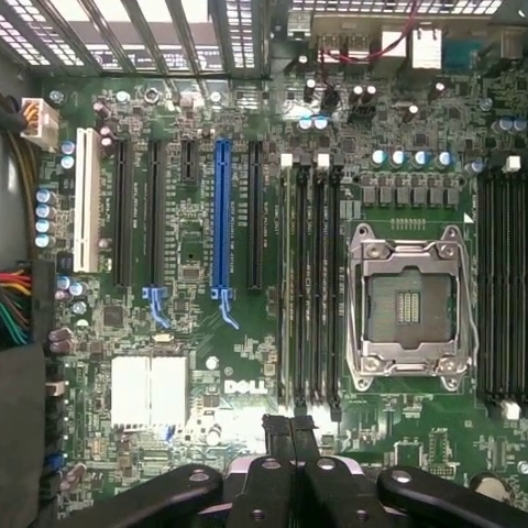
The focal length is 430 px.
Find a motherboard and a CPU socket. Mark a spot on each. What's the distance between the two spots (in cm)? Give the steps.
Motherboard: at (321, 246), depth ≈ 26.9 cm
CPU socket: at (409, 319), depth ≈ 26.7 cm
Gap in the image plane ≈ 7.1 cm
Depth gap = 26.9 - 26.7 = 0.2 cm
Straight-line distance = √(gap in the image plane² + depth gap²) = √(7.1² + 0.2²) = 7.1 cm
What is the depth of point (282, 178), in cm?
27.0
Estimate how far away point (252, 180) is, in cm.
26.7
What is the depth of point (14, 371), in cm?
21.5
